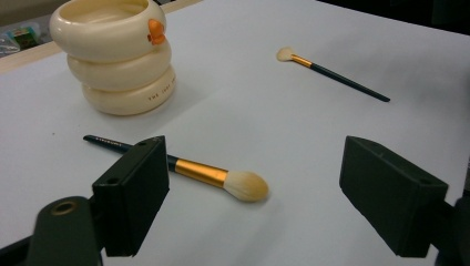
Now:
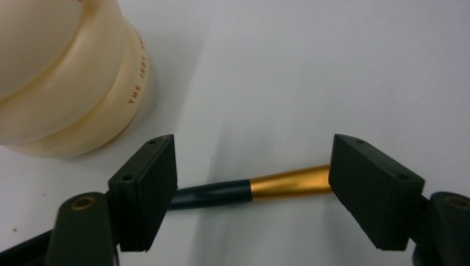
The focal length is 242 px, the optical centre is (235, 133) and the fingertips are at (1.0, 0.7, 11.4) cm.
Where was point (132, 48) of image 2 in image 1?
[166, 78]
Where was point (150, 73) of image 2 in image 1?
[170, 94]
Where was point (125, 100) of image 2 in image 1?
[147, 96]
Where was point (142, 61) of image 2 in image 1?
[167, 86]
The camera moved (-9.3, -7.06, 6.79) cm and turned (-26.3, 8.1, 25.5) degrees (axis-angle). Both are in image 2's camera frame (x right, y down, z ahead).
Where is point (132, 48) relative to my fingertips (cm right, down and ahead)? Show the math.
Match in image 1: (166, 78)
Lens distortion: small
Without the rotation = (166, 78) rotated by (26.3, -8.1, -25.5) degrees = (56, -8)
Disparity in x = 56 - 132 = -76 px
Pixels from centre = 56 - 235 = -179 px
Depth = (focal length · move right - pixels from centre · move ahead) / disparity = (242 · (-9.3) - (-179) · 6.79) / (-76) = (-2250.6 - (-1215.41)) / (-76) = -1035.19 / (-76) = 13.6 cm
Right of the camera = (x - centre x) · depth / focal length = (132 - 235) · 13.6 / 242 = -5.8 cm
Down from the camera = (y - centre y) · depth / focal length = (48 - 133) · 13.6 / 242 = -4.8 cm
Offset = (right, down, depth) - fingertips = (-5.8, -4.8, 13.6) - (1.0, 0.7, 11.4) = (-6.8, -5.5, 2.2) cm
Is that point where the fingertips would close? no
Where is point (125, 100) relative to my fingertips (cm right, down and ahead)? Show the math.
Match in image 1: (147, 96)
Lens distortion: small
Without the rotation = (147, 96) rotated by (26.3, -8.1, -25.5) degrees = (51, 26)
Disparity in x = 51 - 125 = -74 px
Pixels from centre = 51 - 235 = -184 px
Depth = (focal length · move right - pixels from centre · move ahead) / disparity = (242 · (-9.3) - (-184) · 6.79) / (-74) = (-2250.6 - (-1249.36)) / (-74) = -1001.24 / (-74) = 13.5 cm
Right of the camera = (x - centre x) · depth / focal length = (125 - 235) · 13.5 / 242 = -6.1 cm
Down from the camera = (y - centre y) · depth / focal length = (100 - 133) · 13.5 / 242 = -1.8 cm
Offset = (right, down, depth) - fingertips = (-6.1, -1.8, 13.5) - (1.0, 0.7, 11.4) = (-7.1, -2.5, 2.1) cm
Is that point where the fingertips would close? no
